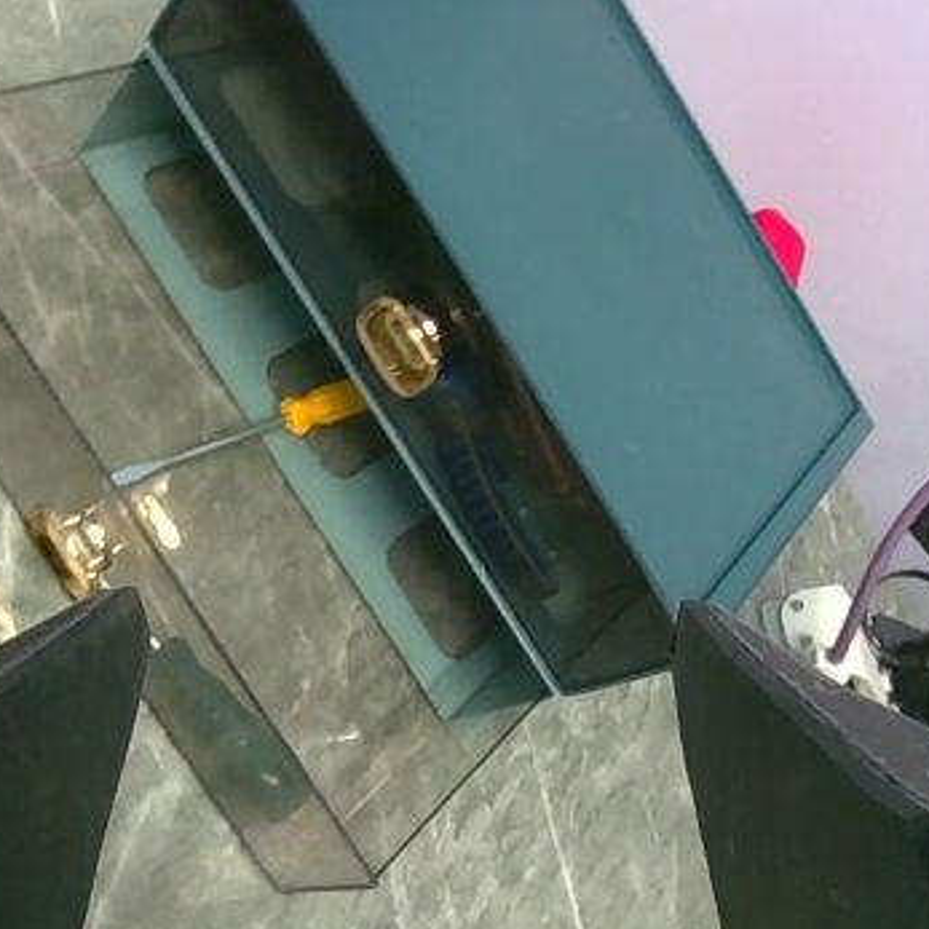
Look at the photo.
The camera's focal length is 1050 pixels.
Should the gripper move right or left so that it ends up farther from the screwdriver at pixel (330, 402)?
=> Right
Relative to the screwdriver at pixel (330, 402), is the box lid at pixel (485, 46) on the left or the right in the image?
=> Right
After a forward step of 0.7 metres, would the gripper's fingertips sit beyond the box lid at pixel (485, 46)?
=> Yes
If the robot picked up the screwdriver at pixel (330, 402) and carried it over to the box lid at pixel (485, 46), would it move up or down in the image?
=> Up
